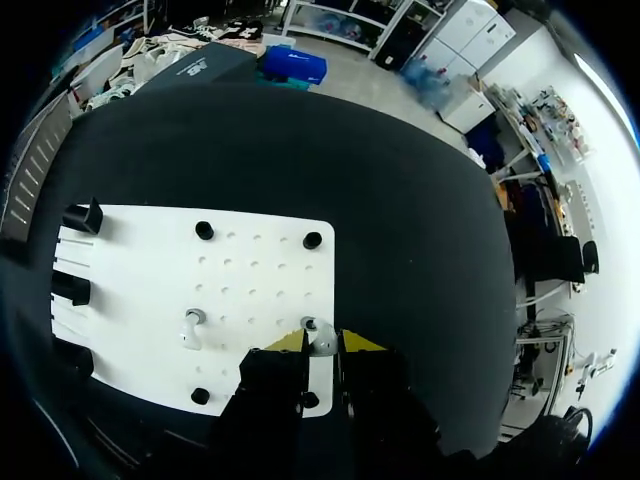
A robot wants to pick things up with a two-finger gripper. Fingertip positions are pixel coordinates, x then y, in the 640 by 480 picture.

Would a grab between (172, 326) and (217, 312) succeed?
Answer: Yes

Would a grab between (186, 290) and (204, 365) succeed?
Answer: Yes

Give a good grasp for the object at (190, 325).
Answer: [[177, 331], [217, 322]]

